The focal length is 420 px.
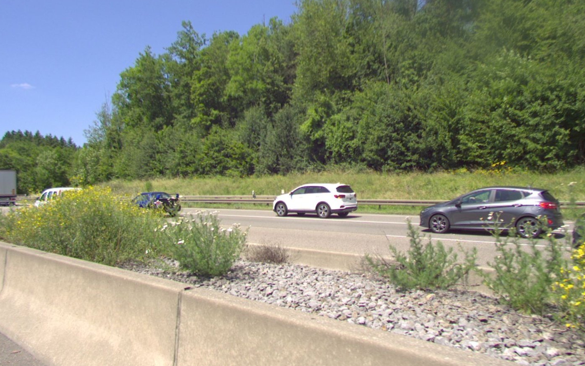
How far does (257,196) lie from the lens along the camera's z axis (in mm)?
33296

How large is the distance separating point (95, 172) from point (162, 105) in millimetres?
14322

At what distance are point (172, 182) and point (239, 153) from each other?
10.4 meters

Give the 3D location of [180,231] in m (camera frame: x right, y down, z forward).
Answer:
(-1.45, 0.61, 5.37)

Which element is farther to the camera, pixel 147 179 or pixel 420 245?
pixel 147 179

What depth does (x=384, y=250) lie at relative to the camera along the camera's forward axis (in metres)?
9.95

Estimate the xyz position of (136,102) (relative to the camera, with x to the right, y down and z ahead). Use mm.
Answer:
(-25110, -12557, 66232)

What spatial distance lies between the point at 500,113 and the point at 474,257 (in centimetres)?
1974

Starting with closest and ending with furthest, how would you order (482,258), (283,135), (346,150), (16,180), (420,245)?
(482,258), (420,245), (346,150), (283,135), (16,180)

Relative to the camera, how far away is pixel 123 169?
55950 mm

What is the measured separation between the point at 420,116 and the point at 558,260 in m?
21.7

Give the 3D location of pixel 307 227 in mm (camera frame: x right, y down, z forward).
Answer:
(591, 1714, 16397)

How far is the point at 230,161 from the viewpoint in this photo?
42048 millimetres

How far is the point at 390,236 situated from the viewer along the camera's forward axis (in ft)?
41.8

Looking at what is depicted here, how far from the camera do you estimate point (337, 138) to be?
33954mm

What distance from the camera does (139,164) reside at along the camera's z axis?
5138cm

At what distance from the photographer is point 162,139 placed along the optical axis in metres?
51.5

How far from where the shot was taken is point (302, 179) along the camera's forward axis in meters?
34.1

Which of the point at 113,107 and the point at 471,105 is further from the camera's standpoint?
the point at 113,107

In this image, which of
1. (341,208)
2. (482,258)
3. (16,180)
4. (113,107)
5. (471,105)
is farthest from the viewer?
(113,107)

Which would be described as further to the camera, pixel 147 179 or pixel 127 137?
pixel 127 137

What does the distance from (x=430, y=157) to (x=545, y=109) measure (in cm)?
765

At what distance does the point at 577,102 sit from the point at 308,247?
2012cm
